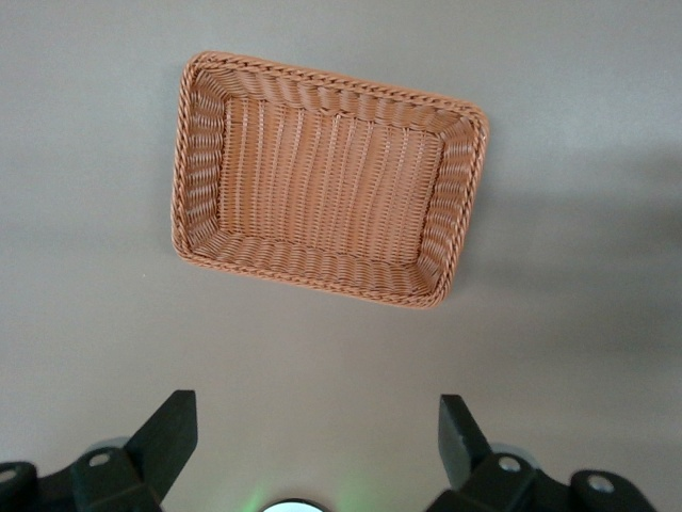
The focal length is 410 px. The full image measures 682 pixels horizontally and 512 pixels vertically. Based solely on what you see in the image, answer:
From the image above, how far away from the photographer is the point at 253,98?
1.643 feet

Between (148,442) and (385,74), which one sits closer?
(148,442)

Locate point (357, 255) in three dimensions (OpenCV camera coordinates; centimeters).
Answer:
(1.8, -0.7, 55.5)

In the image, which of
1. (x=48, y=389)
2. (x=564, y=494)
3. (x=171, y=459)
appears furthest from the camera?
(x=48, y=389)

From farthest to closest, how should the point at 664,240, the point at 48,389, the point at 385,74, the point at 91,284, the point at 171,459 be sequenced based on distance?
the point at 48,389
the point at 91,284
the point at 664,240
the point at 385,74
the point at 171,459

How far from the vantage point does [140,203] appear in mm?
550

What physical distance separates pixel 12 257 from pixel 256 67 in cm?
44.6

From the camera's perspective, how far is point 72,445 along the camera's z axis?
66.4 cm

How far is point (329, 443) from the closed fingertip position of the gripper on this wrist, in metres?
0.53

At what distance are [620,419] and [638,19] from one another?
1.766 ft

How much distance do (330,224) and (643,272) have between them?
1.393ft

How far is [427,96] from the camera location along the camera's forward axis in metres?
0.44

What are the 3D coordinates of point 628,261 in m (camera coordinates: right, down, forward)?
(0.380, 0.002, 0.548)

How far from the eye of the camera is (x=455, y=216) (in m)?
0.49

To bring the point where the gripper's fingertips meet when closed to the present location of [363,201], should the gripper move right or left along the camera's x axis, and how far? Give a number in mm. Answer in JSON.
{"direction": "right", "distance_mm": 36}

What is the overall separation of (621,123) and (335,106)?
0.35 meters

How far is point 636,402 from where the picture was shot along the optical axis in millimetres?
604

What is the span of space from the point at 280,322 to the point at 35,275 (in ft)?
1.17

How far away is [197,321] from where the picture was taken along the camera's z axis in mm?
595

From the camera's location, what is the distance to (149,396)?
63.3 centimetres

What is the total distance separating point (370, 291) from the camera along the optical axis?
508 millimetres

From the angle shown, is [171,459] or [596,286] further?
[596,286]

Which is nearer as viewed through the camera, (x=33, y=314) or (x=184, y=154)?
(x=184, y=154)

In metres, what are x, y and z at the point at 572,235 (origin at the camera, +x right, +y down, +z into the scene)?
(0.301, -0.033, 0.541)

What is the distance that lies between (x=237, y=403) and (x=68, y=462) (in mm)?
314

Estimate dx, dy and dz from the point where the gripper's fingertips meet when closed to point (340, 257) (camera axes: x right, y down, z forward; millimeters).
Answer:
(5, -66, 386)

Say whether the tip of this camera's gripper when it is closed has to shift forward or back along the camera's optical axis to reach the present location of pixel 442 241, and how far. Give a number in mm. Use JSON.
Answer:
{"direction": "forward", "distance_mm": 343}
